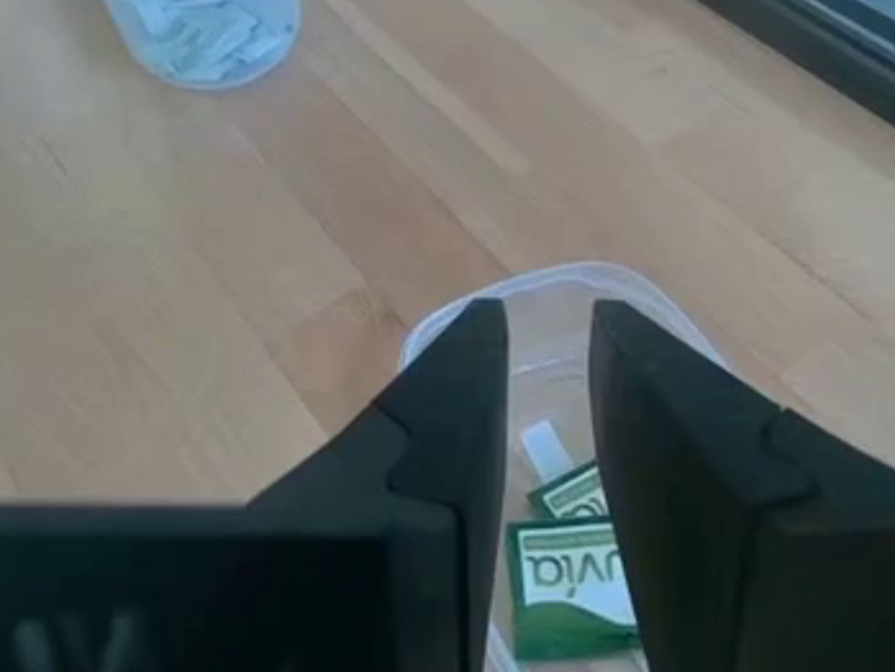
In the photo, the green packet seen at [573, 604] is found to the right of the gripper.
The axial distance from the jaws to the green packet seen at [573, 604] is 9.5 cm.
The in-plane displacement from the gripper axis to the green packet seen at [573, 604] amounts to 2.3 cm to the right and 14.0 cm down.
